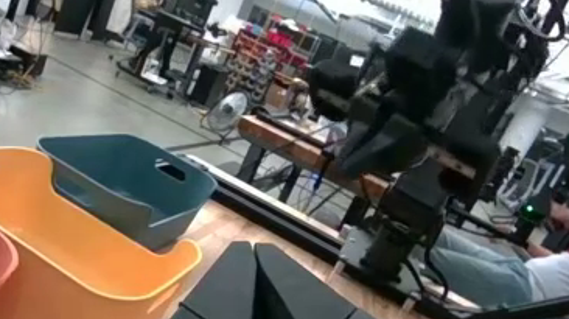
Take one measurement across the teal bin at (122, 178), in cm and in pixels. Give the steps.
Real span ≈ 17.5 cm
Edge pixels: (45, 137), (192, 219)
Span in pixels = √((192 − 45)² + (219 − 137)²) = 168 px
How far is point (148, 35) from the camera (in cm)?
498.1
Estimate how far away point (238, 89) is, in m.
4.808
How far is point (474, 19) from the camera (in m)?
0.428
